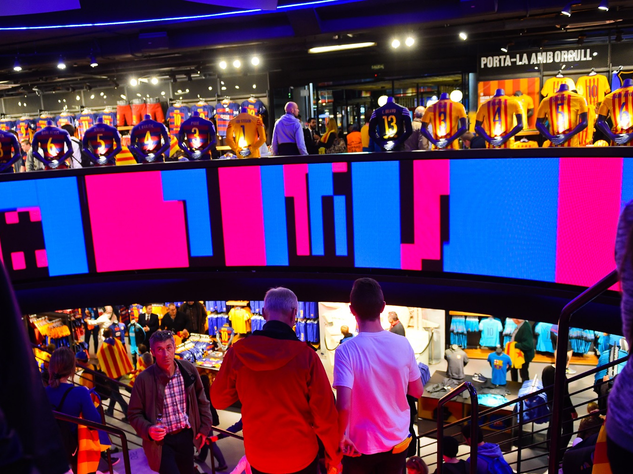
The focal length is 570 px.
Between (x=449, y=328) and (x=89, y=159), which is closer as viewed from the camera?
(x=89, y=159)

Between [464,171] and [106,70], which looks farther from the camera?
[106,70]

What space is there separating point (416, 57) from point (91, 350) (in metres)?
10.0

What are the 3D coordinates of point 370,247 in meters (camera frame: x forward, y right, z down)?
(5.22, 0.49, 0.09)

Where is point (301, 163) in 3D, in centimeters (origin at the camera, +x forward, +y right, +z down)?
(524, -14, -68)

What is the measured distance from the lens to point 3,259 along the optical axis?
18.3 ft

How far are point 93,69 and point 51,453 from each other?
1448cm

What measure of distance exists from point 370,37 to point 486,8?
2669 millimetres

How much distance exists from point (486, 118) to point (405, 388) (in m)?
2.72

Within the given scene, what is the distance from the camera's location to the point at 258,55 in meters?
12.6

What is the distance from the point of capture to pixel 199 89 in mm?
16175

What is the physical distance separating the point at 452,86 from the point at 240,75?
5705 millimetres

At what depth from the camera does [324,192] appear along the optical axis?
17.2 ft

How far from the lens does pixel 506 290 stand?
475cm

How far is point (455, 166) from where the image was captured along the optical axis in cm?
478

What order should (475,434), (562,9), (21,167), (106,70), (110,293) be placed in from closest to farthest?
(475,434) → (110,293) → (562,9) → (21,167) → (106,70)

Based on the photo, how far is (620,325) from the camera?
4.26m

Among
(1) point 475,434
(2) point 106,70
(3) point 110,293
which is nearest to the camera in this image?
(1) point 475,434

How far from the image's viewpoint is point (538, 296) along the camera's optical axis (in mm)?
4665

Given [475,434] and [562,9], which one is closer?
[475,434]

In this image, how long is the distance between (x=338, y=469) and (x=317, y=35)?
9.99 metres

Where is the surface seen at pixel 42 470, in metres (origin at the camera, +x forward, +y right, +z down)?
(1.05, -0.52, 0.45)

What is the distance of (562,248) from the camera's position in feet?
14.6
